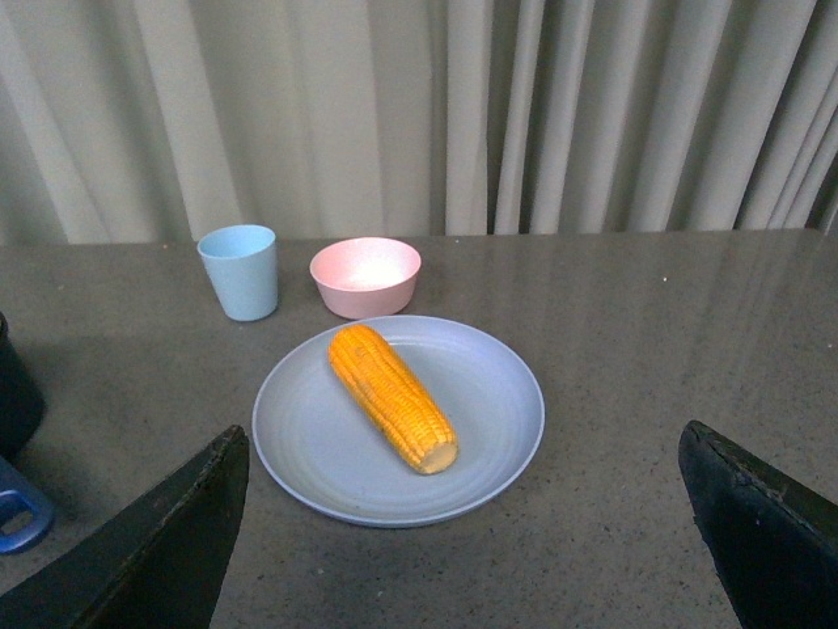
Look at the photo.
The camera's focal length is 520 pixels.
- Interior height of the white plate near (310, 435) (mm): 23
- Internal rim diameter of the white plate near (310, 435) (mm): 213
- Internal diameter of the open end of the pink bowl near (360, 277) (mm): 112
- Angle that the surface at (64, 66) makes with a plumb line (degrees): 5
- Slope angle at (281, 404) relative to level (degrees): 38
